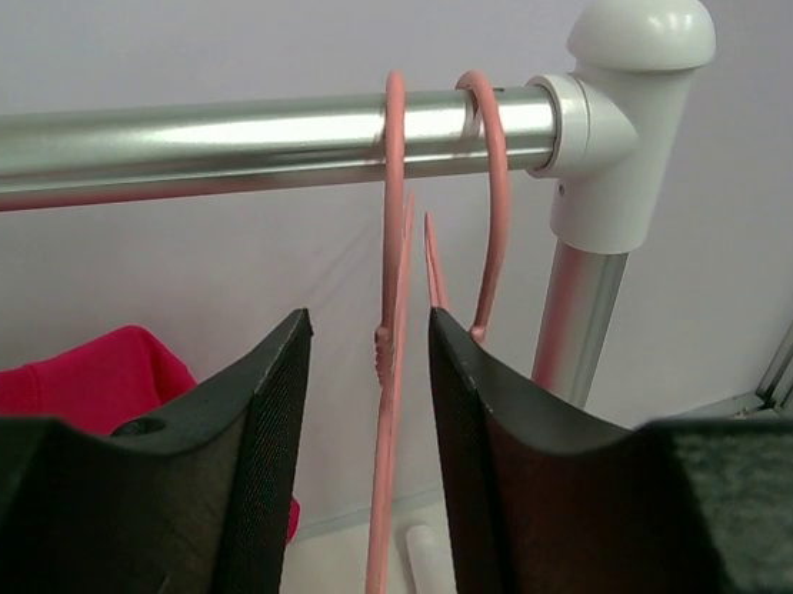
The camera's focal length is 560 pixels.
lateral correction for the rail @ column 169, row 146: Left.
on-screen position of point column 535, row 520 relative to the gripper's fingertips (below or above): Below.
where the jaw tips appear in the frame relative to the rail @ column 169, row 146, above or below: Below.
